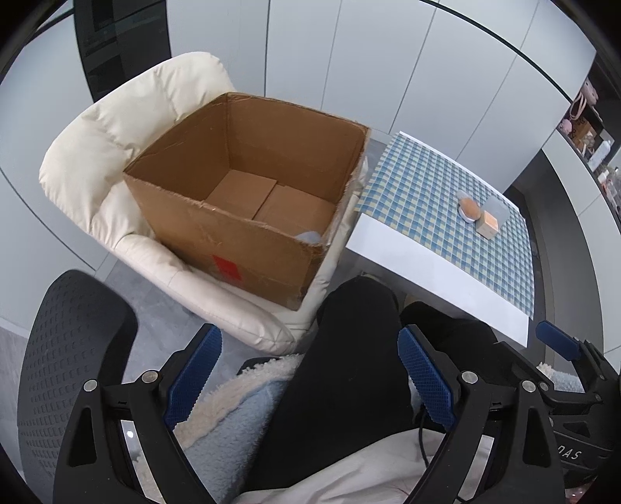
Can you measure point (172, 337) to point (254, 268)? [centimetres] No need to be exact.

roughly 65 cm

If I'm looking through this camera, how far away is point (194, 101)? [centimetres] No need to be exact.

roughly 42 cm

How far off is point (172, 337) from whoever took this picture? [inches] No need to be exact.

roughly 29 in

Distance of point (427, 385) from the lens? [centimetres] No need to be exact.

roughly 8 cm

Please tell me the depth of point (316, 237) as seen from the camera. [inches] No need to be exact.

roughly 18 in

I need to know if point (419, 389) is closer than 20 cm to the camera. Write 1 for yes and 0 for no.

1

